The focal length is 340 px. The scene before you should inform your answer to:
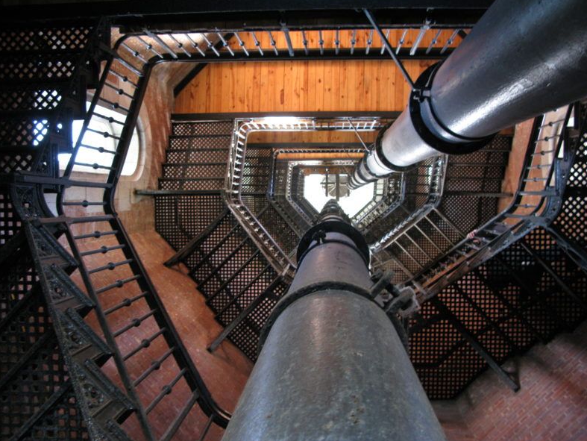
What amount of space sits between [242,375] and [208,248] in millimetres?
2622

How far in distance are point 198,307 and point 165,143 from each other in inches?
154

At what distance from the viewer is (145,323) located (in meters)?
4.93

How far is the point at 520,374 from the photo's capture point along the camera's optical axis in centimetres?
495

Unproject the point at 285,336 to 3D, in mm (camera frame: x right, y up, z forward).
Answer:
(-30, -432, 1269)

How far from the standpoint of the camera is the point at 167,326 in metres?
3.88

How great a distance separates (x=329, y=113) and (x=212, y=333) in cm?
545

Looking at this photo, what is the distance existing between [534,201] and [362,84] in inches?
198

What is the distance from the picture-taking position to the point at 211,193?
7328 millimetres

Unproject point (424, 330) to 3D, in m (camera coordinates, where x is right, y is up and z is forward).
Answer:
(2.14, -1.81, 5.57)

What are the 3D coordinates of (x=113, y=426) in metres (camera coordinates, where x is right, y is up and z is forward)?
(-1.23, -1.41, 2.33)

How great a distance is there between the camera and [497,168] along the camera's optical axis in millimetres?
8885

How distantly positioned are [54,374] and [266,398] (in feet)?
7.88

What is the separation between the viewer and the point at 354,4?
10.4 ft

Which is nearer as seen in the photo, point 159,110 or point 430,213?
point 159,110

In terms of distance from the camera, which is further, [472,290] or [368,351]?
[472,290]

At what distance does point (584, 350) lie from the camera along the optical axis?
448cm

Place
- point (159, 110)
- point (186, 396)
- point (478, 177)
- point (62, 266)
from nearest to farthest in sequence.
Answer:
1. point (62, 266)
2. point (186, 396)
3. point (159, 110)
4. point (478, 177)

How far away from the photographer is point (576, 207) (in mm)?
4254

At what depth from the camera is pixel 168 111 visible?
808cm

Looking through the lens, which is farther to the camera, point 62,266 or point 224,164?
point 224,164

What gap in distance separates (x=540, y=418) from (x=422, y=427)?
4.74 m

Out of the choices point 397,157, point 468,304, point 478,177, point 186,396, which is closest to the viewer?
point 397,157
